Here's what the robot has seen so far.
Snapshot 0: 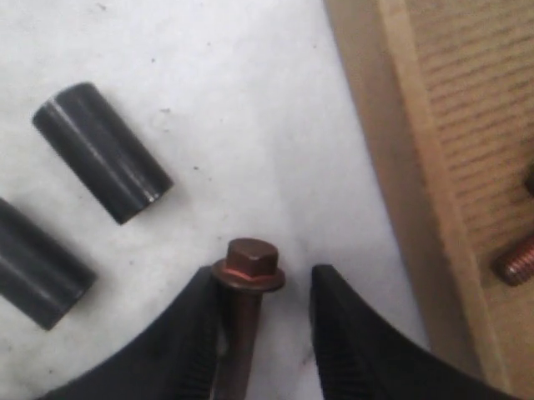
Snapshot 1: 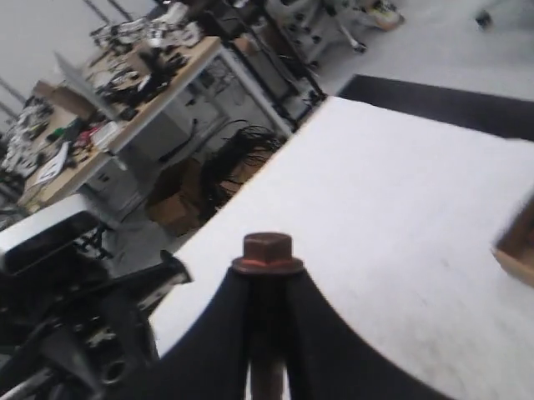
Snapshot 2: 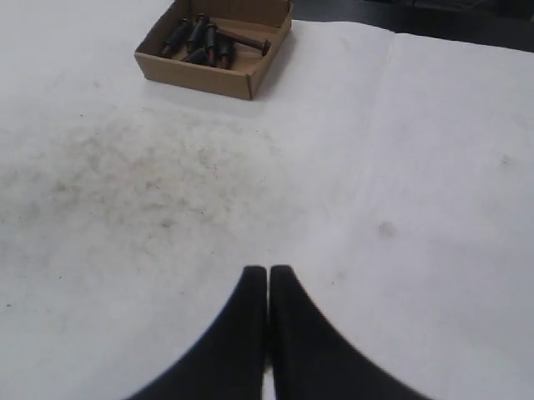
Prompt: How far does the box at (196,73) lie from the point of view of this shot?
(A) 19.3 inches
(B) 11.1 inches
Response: (A) 19.3 inches

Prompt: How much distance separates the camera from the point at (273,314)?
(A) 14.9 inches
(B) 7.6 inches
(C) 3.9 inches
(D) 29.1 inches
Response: (C) 3.9 inches

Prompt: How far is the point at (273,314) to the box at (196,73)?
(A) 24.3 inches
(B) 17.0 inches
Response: (B) 17.0 inches

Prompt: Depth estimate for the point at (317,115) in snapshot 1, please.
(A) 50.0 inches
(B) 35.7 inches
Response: (B) 35.7 inches

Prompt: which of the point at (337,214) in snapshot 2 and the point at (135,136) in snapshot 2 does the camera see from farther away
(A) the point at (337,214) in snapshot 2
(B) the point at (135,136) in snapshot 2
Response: (B) the point at (135,136) in snapshot 2

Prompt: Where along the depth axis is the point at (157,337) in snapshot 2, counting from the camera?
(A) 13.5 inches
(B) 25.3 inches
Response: (A) 13.5 inches

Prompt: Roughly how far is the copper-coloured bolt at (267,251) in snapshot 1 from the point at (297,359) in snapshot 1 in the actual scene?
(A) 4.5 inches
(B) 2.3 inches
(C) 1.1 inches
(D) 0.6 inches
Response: (C) 1.1 inches

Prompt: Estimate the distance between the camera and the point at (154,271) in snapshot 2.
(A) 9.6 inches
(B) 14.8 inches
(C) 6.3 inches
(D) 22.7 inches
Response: (B) 14.8 inches

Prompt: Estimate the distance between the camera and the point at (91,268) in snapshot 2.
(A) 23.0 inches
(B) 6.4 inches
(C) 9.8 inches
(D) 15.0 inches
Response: (D) 15.0 inches

